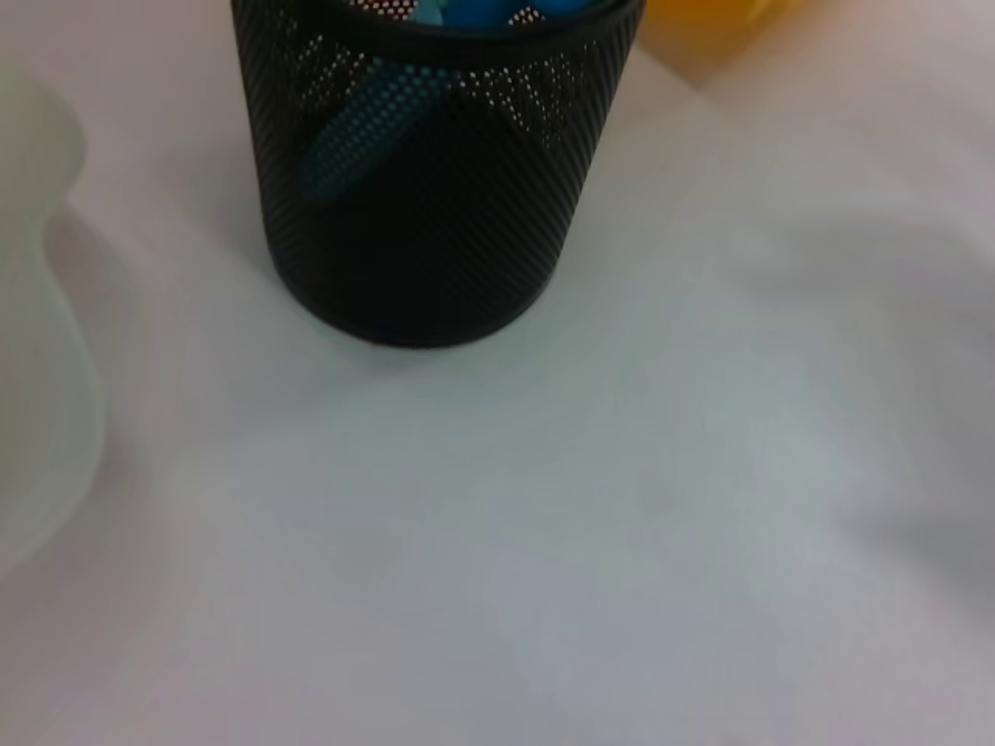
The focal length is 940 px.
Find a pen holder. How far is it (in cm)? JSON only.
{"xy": [426, 151], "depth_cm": 17.8}
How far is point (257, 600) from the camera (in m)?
0.21
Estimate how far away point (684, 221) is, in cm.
26.6
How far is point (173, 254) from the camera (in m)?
0.24
